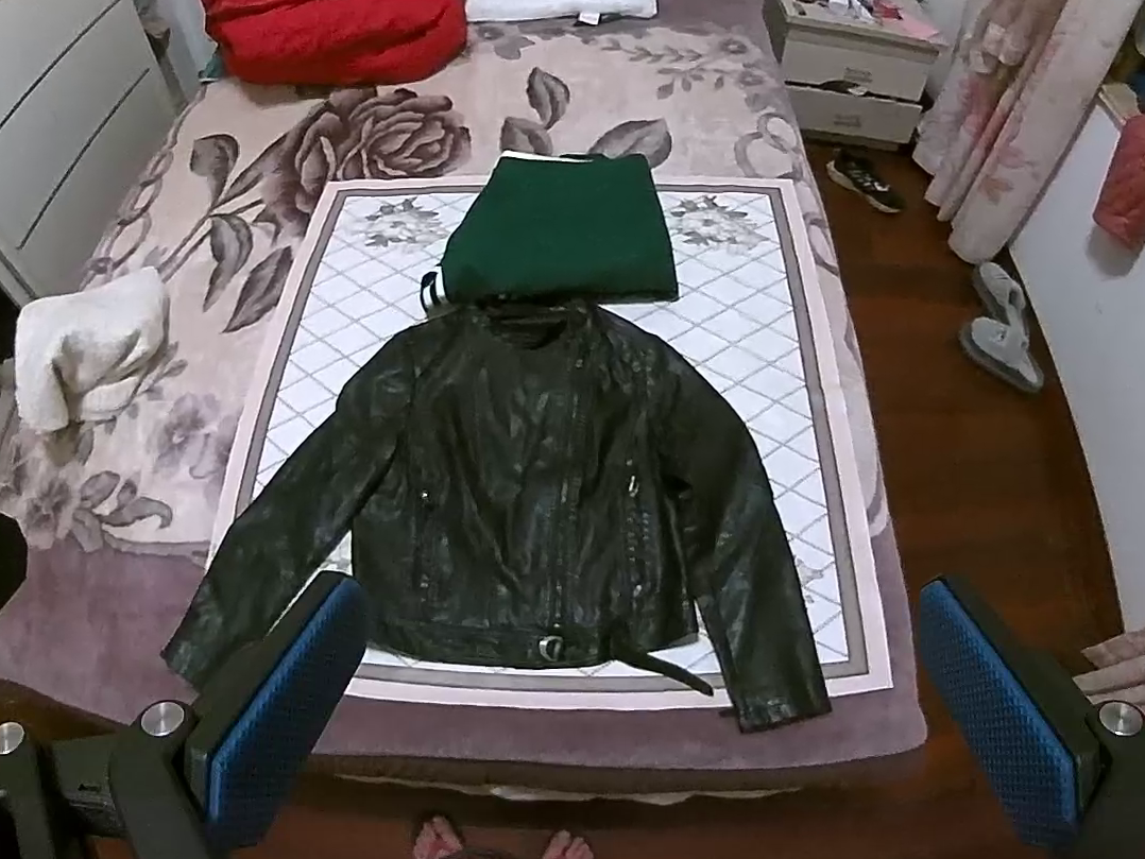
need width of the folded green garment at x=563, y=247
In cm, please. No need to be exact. 31
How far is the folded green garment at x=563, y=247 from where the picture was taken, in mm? 899
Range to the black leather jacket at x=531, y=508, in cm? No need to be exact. 77
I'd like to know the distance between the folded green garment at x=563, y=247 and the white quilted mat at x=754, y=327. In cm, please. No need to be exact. 29
